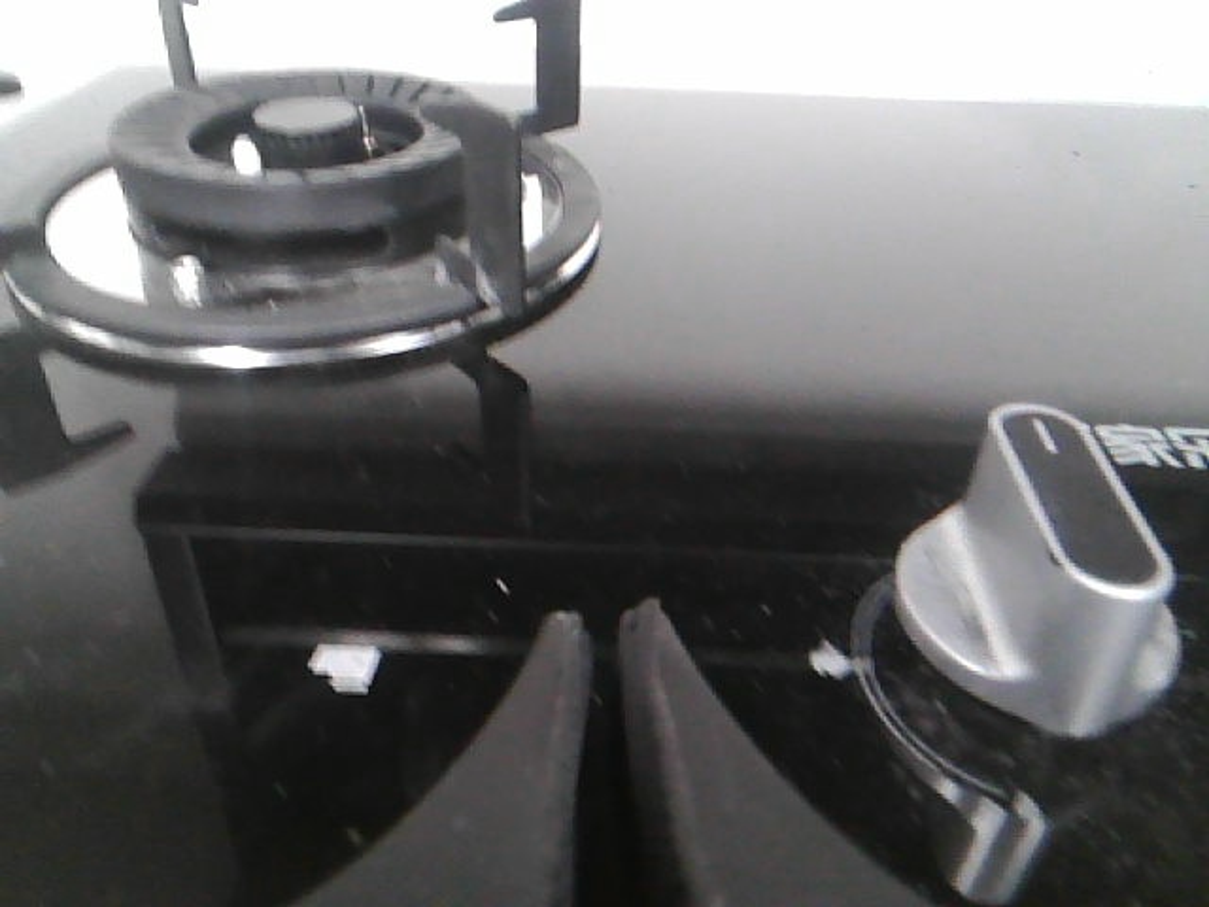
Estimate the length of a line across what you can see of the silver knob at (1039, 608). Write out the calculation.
True size ≈ 3.9 cm
Endpoints: (980, 697), (1122, 485)
Apparent size = √((1122 - 980)² + (697 - 485)²) = 255 px
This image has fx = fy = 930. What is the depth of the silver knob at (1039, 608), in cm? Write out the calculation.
Distance = focal length · true size / apparent size = 930 · 3.9 / 255 = 14.2 cm
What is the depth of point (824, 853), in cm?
6.8
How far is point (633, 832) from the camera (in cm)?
9.3
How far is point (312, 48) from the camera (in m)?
0.545
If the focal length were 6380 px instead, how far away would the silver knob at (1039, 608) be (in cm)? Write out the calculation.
Distance = focal length · true size / apparent size = 6380 · 3.9 / 255 = 97.6 cm
